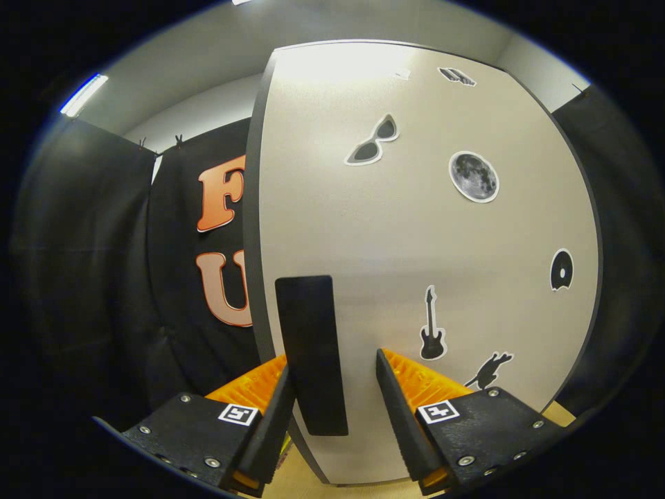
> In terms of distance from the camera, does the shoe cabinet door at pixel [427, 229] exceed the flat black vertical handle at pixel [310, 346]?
yes
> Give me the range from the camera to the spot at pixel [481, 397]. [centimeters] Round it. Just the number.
6
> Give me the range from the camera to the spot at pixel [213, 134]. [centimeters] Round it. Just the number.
82
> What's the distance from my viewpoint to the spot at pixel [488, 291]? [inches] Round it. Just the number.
6
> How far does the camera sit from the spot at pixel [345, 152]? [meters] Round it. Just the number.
0.16
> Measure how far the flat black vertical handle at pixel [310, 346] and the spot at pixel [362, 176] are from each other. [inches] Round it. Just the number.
5
